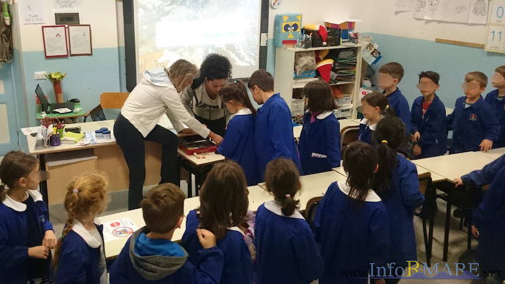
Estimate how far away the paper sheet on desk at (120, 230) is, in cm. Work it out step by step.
Opposite edges: (103, 233), (136, 225)
Real span ≈ 18.2 cm
Span in the image = √((136 − 103)² + (233 − 225)²) = 34 px
Focal length ≈ 470 px
Depth = focal length × real span ÷ span in the image = 470 × 18.2 ÷ 34 = 251.6 cm
